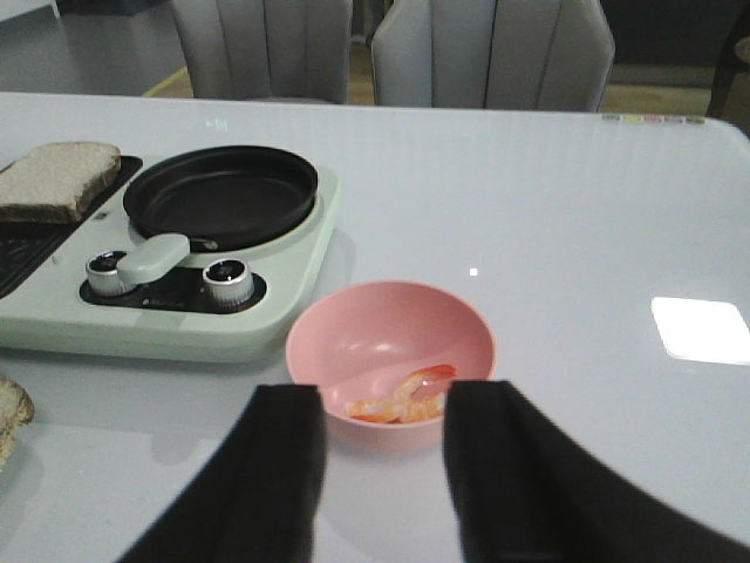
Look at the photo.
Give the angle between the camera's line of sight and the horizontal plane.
37 degrees
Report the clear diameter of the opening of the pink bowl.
12.2 cm
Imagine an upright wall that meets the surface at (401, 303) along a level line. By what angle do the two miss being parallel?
31 degrees
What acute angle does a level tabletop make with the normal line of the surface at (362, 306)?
31 degrees
